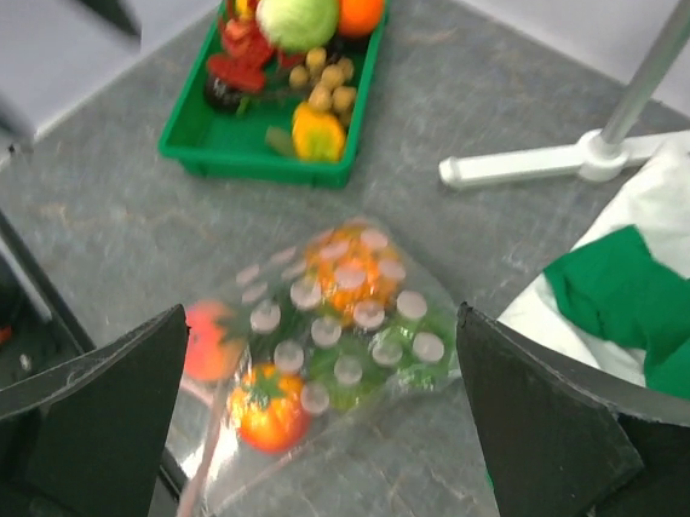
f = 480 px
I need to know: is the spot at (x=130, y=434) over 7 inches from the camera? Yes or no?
no
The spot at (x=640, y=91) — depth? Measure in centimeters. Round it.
about 46 centimeters
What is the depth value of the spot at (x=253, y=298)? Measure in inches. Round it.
about 16 inches
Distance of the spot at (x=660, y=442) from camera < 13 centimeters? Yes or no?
yes
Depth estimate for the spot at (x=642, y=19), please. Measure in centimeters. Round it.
about 57 centimeters
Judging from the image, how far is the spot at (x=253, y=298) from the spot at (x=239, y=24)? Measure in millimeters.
about 432 millimeters
